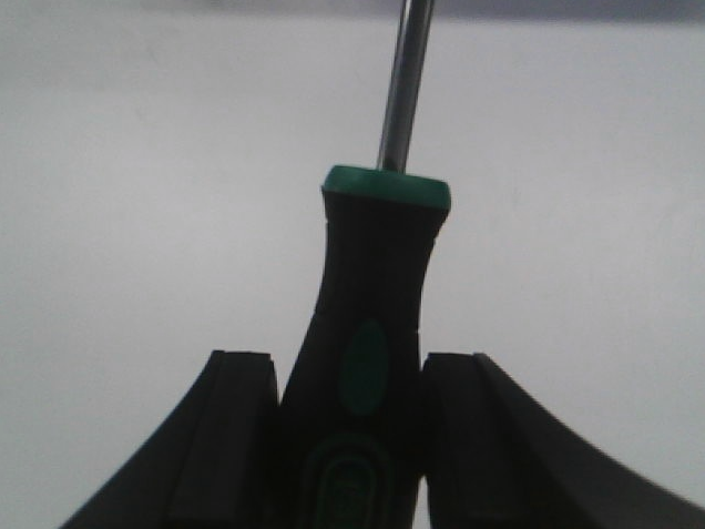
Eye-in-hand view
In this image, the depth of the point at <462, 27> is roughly 48.8 cm.
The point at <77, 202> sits 44.8 cm from the camera.
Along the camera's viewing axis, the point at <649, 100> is 44.6 cm out.
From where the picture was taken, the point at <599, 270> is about 39.5 cm away.
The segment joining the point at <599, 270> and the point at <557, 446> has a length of 34.9 cm.
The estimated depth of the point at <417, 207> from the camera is 9.9 cm.
